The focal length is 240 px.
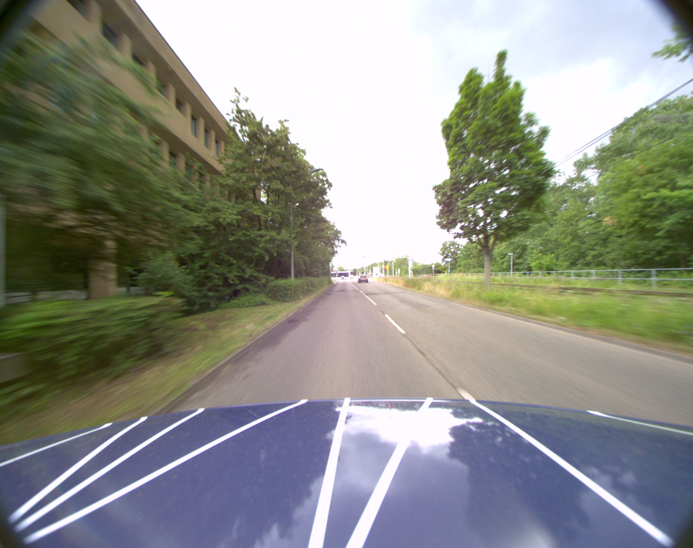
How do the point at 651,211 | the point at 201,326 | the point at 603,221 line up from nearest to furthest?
the point at 201,326
the point at 651,211
the point at 603,221

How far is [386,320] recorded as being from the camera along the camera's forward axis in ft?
29.0

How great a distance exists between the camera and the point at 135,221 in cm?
463

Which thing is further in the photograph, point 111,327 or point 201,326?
point 201,326

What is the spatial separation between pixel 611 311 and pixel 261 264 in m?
14.6

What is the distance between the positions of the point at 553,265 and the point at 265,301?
33907mm

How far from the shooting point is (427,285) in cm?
1983

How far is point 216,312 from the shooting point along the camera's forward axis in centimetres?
1269

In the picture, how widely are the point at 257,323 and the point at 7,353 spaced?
572cm

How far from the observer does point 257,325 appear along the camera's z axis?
802 centimetres

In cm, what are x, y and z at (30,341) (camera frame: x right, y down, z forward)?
(-357, 72, 274)

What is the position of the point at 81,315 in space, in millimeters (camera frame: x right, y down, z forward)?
(-4145, 596, 3781)

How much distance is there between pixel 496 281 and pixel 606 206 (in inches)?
457

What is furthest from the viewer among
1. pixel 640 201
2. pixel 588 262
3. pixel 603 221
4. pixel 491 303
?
pixel 588 262

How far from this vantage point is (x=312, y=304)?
47.3ft

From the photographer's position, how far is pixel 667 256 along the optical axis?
16.6m

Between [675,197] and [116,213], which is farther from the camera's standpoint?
[675,197]

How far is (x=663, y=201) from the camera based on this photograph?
15.1 metres

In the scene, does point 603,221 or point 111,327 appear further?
point 603,221

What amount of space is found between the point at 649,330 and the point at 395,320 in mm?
5782

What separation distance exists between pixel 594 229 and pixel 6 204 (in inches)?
1427

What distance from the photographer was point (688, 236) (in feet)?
57.8

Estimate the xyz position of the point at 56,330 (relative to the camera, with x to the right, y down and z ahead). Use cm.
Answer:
(-366, 68, 306)
